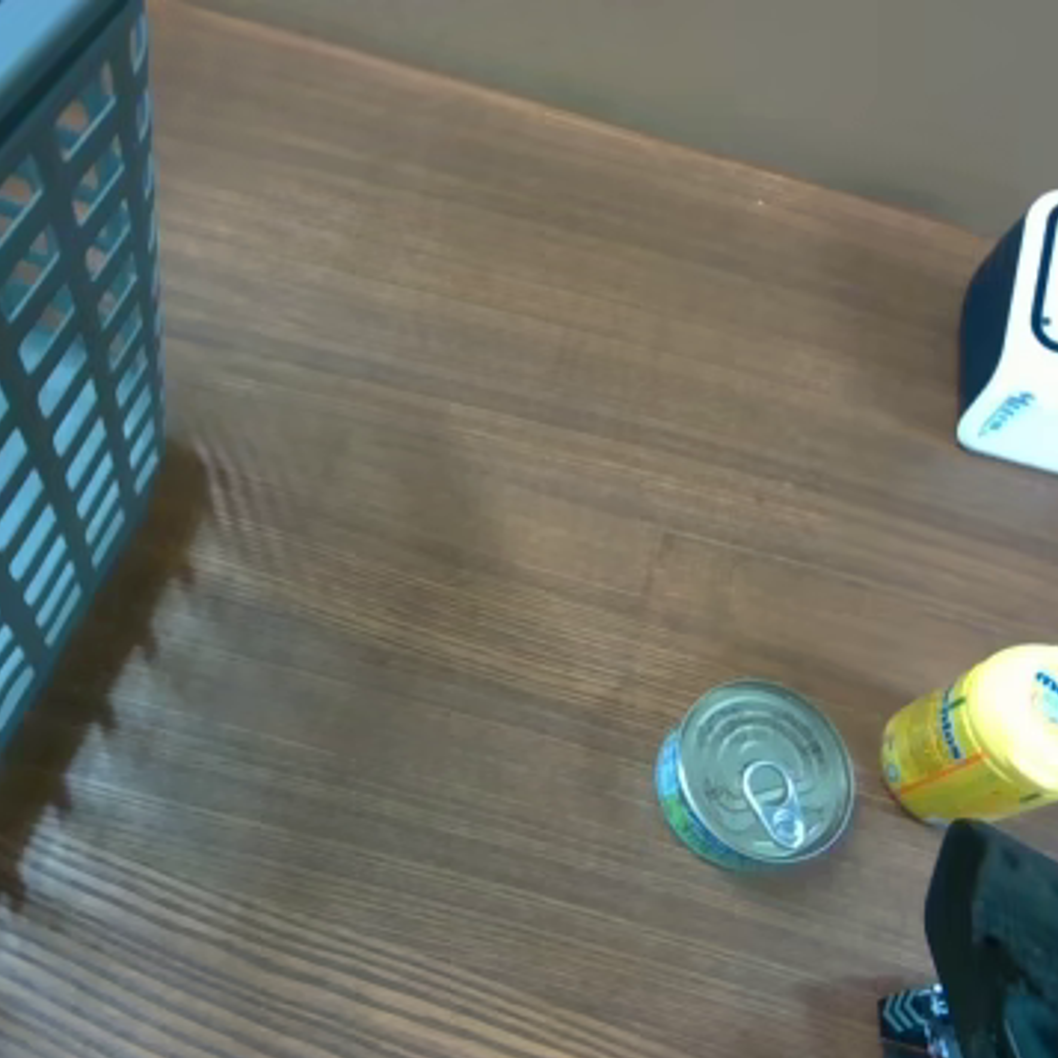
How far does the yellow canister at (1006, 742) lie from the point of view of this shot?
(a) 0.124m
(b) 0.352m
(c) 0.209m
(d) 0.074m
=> (b)
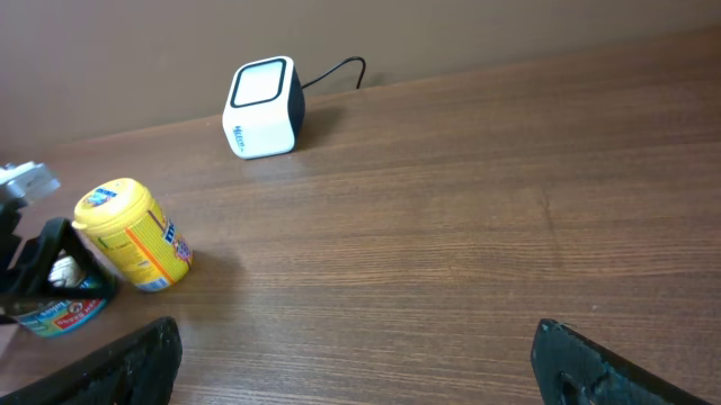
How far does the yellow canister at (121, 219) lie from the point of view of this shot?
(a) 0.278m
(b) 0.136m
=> (a)
